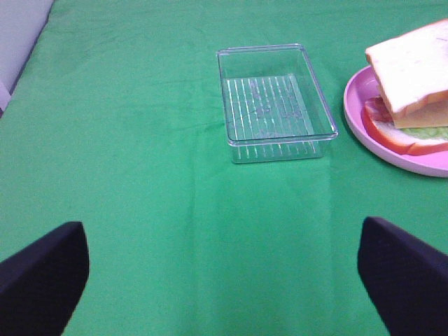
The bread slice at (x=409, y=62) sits 0.408 meters from the gripper's fingertips.
